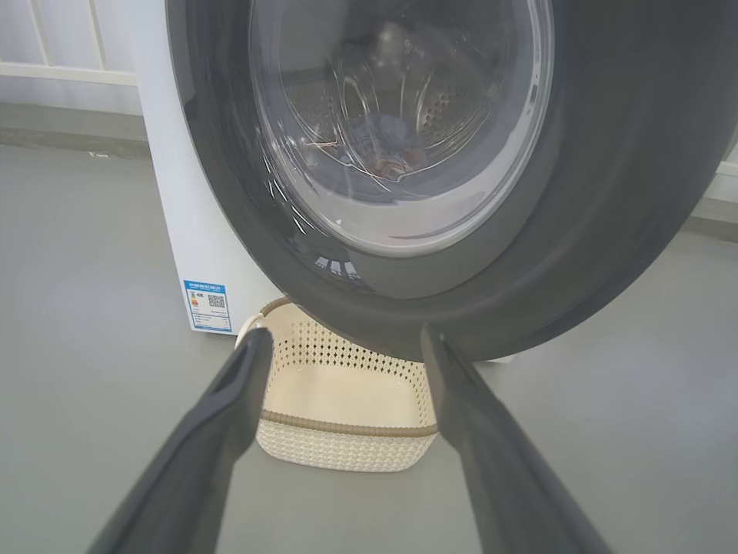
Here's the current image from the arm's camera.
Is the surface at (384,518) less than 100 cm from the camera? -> yes
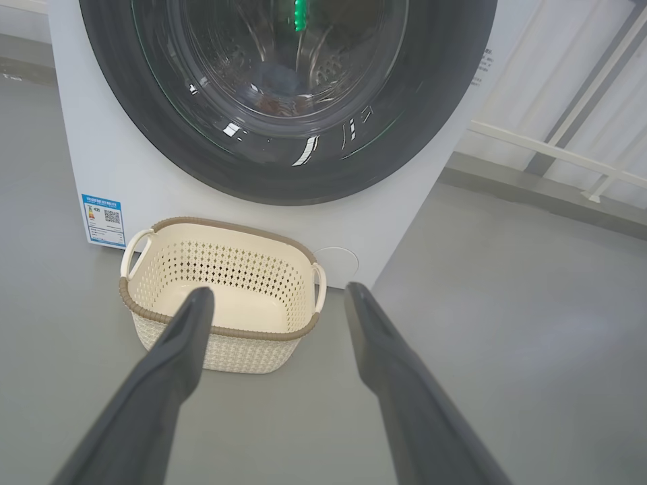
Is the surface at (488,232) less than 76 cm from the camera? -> no
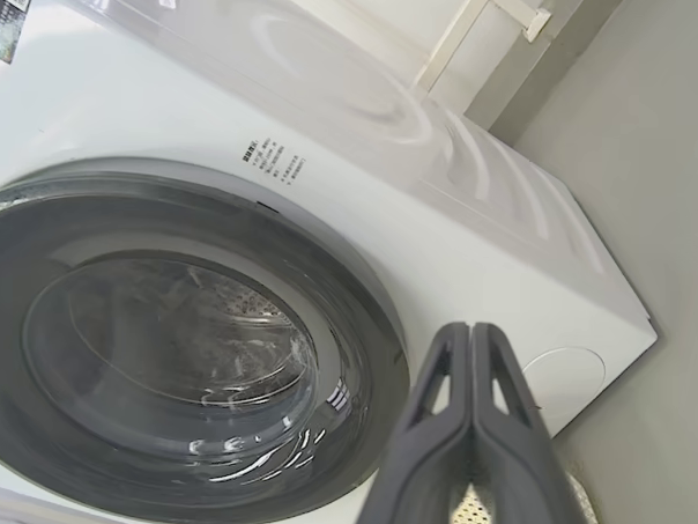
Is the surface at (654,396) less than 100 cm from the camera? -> yes
